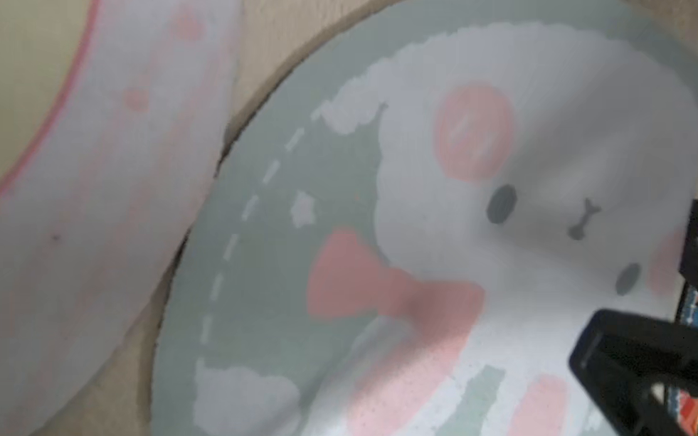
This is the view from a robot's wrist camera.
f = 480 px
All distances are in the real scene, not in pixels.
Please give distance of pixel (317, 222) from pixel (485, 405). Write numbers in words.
seven centimetres
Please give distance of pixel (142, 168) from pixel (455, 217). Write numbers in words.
seven centimetres
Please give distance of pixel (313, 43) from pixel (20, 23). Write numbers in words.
five centimetres
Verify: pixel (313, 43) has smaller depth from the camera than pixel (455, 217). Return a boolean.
true
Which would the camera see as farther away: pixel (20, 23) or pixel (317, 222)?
pixel (317, 222)
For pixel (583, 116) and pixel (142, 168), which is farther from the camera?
pixel (583, 116)
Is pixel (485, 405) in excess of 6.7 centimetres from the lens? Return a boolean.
true
